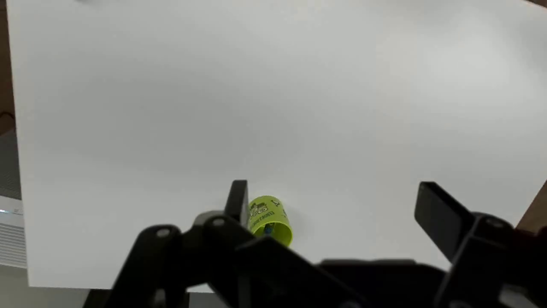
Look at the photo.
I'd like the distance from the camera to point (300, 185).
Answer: Maybe 69.4 cm.
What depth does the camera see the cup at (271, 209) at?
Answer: Its depth is about 63.8 cm.
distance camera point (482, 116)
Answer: 70.1 cm, roughly.
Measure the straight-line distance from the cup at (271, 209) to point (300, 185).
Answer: roughly 9.7 cm
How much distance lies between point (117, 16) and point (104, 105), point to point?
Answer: About 15.2 cm, straight-line.
